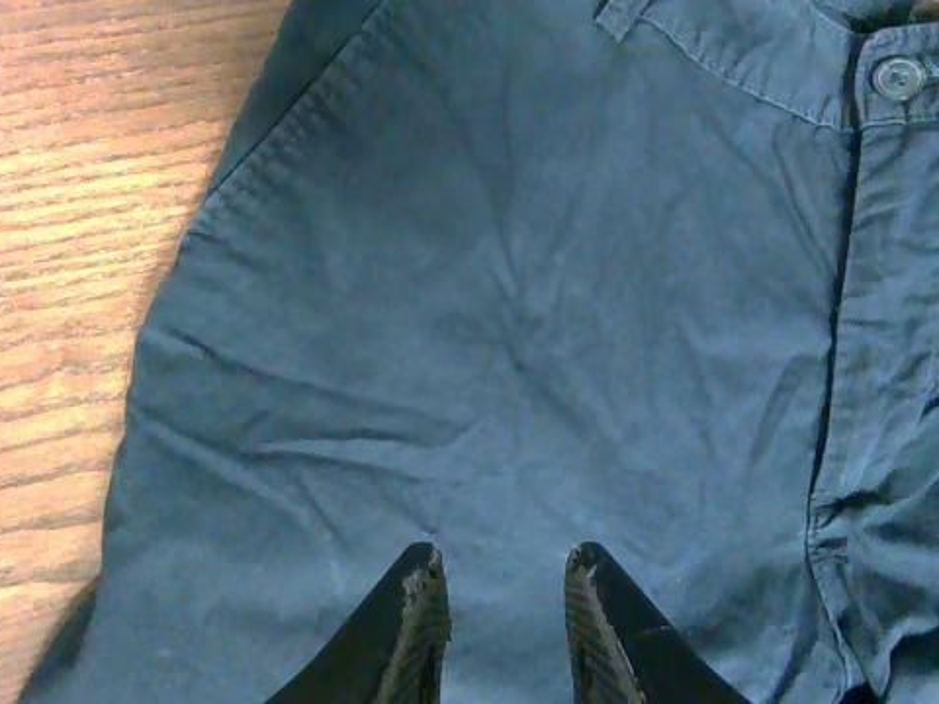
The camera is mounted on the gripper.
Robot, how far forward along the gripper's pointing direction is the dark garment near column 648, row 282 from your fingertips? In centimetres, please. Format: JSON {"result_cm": 15.9}
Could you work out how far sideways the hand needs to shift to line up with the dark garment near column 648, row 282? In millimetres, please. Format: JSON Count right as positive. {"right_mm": 54}
